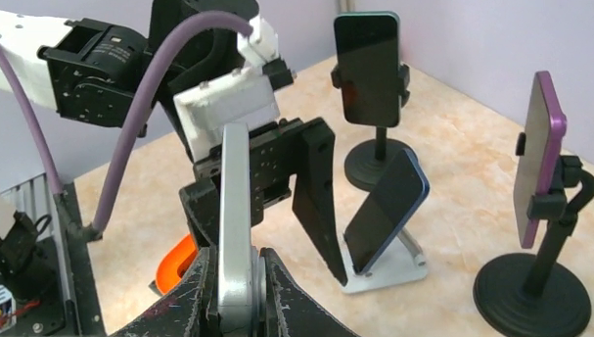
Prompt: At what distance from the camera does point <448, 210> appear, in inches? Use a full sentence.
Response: Point <448, 210> sits 24.0 in from the camera.

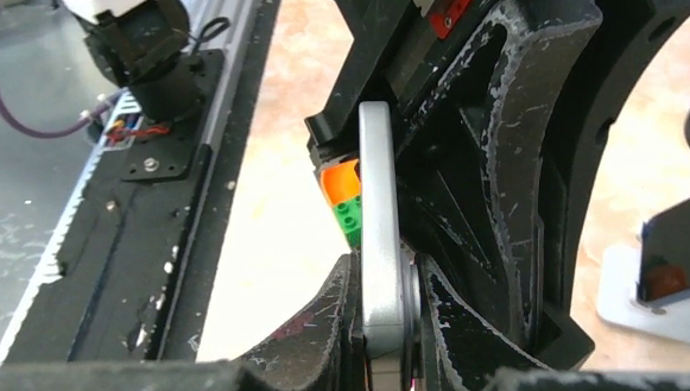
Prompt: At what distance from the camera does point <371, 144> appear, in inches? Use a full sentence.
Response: Point <371, 144> sits 4.7 in from the camera.

